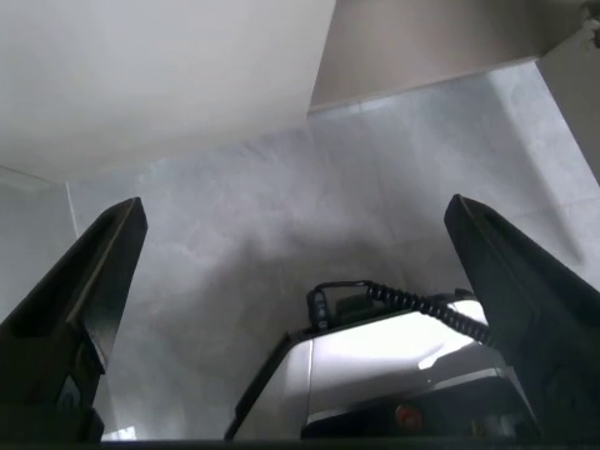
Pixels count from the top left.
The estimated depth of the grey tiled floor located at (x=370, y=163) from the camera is 738 mm.
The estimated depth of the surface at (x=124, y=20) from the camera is 285 mm.
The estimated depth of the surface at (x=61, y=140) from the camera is 451 mm.
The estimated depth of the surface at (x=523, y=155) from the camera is 759 mm.
